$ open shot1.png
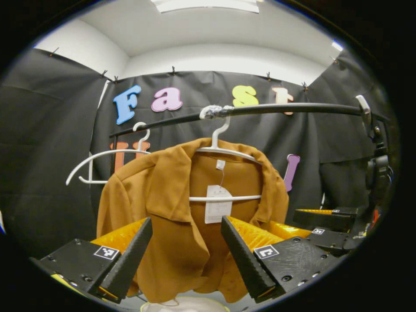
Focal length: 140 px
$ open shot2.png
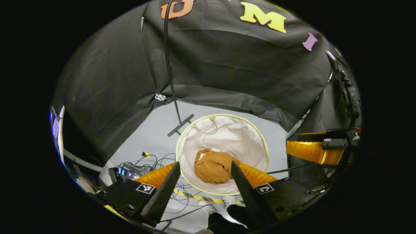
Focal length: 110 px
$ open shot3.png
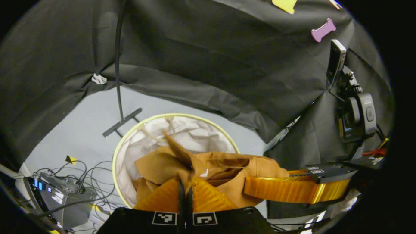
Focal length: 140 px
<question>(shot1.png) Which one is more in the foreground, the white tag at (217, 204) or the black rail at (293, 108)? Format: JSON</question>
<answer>{"estimate": "black rail"}</answer>
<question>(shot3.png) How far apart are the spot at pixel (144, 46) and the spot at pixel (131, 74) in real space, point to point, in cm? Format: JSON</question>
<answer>{"estimate_cm": 29.1}</answer>
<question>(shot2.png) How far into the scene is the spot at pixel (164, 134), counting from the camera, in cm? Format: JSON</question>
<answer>{"estimate_cm": 85.1}</answer>
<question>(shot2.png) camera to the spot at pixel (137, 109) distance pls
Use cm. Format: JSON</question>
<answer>{"estimate_cm": 84.0}</answer>
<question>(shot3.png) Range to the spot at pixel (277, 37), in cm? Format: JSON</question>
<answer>{"estimate_cm": 52.6}</answer>
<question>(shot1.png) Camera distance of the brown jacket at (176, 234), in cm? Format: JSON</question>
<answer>{"estimate_cm": 18.8}</answer>
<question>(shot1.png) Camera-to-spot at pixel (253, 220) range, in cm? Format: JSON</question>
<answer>{"estimate_cm": 22.2}</answer>
